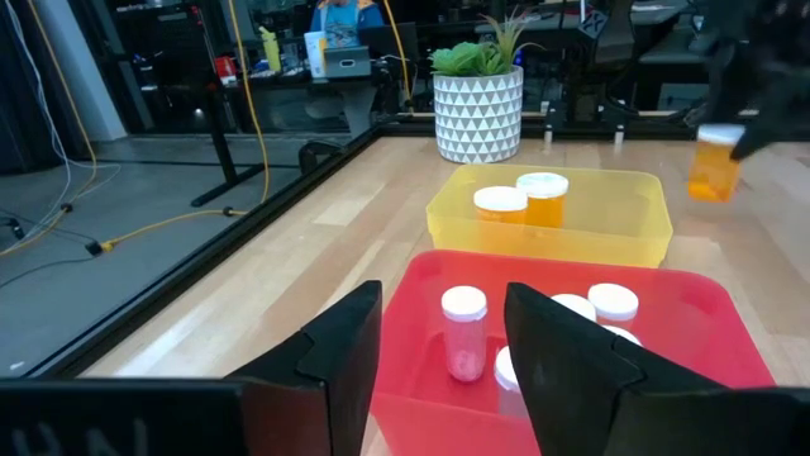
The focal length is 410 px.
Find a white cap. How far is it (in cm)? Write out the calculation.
Location: (462, 298)
Endpoints: (442, 304), (486, 304)
Span in the image = 486 - 442 = 44 px
True span: about 2.6 cm
Depth = focal length * true span / span in the image = 410 * 2.6 / 44 = 24.2 cm
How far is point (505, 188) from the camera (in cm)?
36.8
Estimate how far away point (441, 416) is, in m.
0.19
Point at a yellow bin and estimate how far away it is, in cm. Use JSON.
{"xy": [600, 210], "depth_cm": 39.8}
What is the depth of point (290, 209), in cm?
53.8
